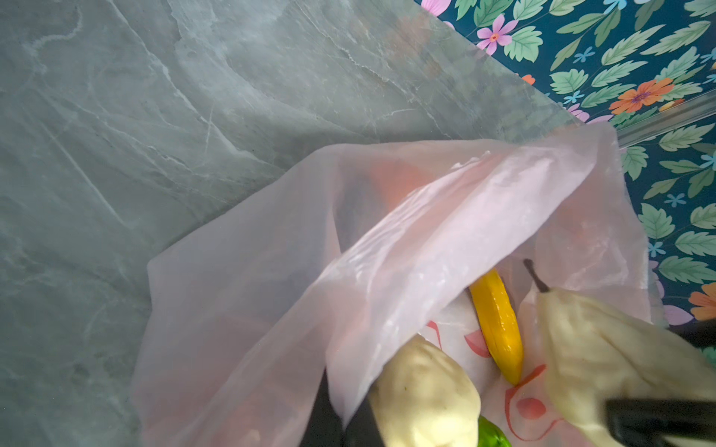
Input: how far away is pixel (264,35) from the camera in this shot
Use centimeters. Format: JSON
Output: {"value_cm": 21}
Input: Does pixel (248,62) appear deeper in the image than pixel (326,384)? Format: JSON
Output: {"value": true}
Input: Calculate the distance from pixel (556,407) to pixel (90,62). Use centimeters. Format: JSON
Output: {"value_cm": 32}
Input: Tell me how far into the scene pixel (309,118) sits, measured from the camera. Use centimeters. Format: JSON
Output: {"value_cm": 21}
Input: Guess how far pixel (90,62) is from the lens. Use centimeters. Format: JSON
Output: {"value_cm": 15}
Input: Given pixel (168,22) and pixel (556,407), return the one farther from the camera. Format: JSON
Output: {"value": "pixel (168,22)"}
Input: What's the length of the vector from pixel (326,384) to pixel (264,35)? Use centimeters. Format: JSON
Output: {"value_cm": 25}
Input: Pixel (248,62) from pixel (168,22), distance? Use centimeters. Format: JSON
Output: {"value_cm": 6}
